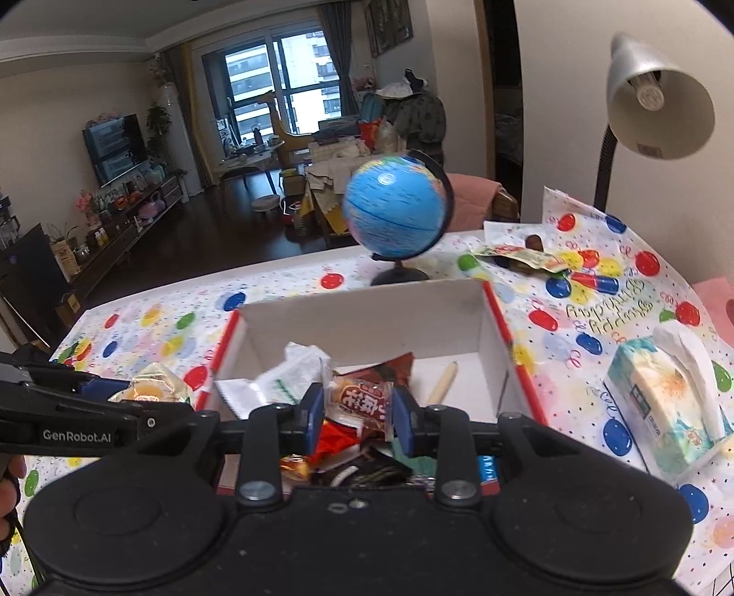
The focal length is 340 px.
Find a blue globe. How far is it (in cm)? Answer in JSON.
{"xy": [393, 207], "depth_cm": 39.0}
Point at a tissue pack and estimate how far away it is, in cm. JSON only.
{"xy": [638, 383], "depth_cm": 25.1}
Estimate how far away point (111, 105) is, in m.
2.593
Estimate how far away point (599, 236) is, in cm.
46.3
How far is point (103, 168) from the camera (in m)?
2.626
